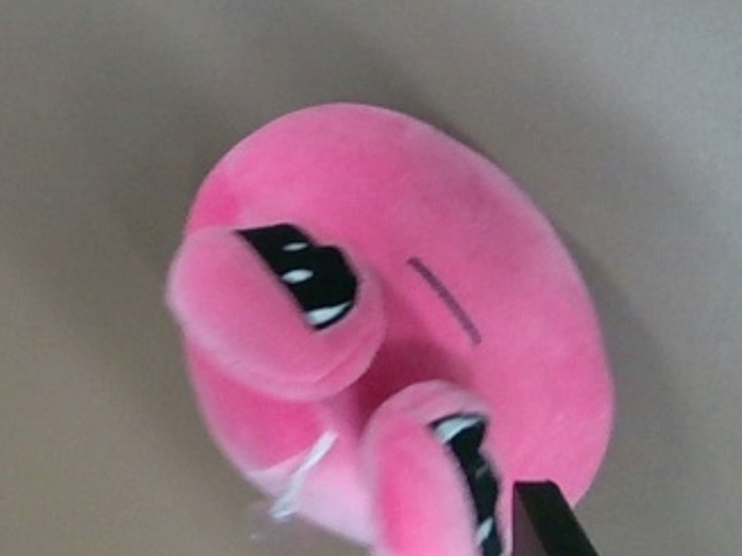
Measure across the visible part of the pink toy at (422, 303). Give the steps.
Real size ≈ 14.3 cm
Opposite edges: (254, 482), (525, 195)
Apparent size = √((525 - 254)² + (482 - 195)²) = 395 px
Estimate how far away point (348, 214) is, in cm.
29.2
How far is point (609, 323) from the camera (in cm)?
37.9
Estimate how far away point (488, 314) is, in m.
0.289
